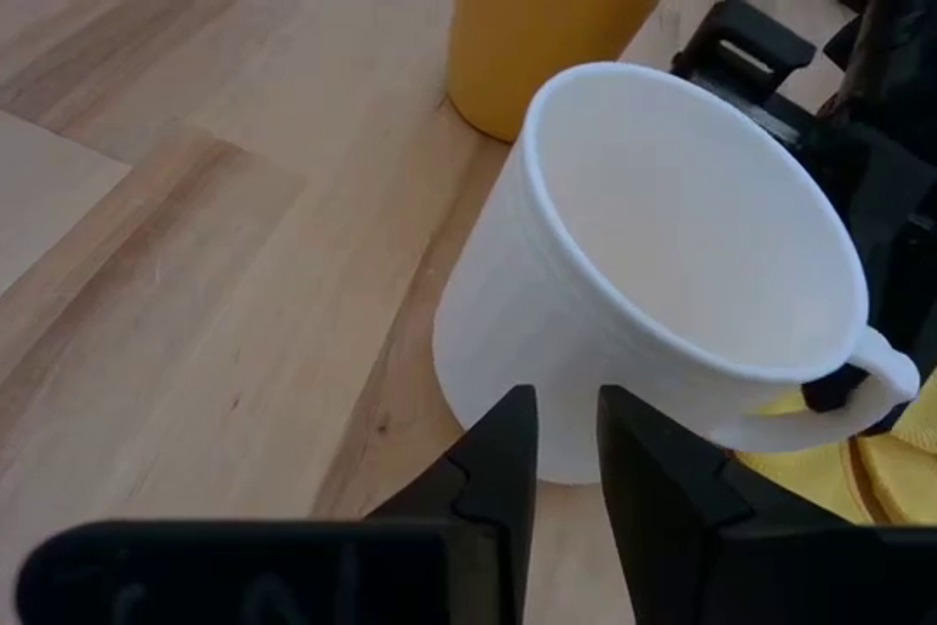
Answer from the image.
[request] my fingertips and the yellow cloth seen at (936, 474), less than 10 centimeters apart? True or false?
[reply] false
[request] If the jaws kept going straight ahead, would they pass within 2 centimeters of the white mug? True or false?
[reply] false
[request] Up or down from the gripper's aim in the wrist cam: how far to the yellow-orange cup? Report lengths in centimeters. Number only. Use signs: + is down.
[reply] -8.1
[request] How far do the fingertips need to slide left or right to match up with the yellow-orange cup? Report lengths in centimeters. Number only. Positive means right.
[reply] -1.1
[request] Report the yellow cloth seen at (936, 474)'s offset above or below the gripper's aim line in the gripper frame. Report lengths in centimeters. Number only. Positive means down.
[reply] 8.1
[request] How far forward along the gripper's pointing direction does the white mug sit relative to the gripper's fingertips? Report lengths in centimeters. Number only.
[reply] 7.1
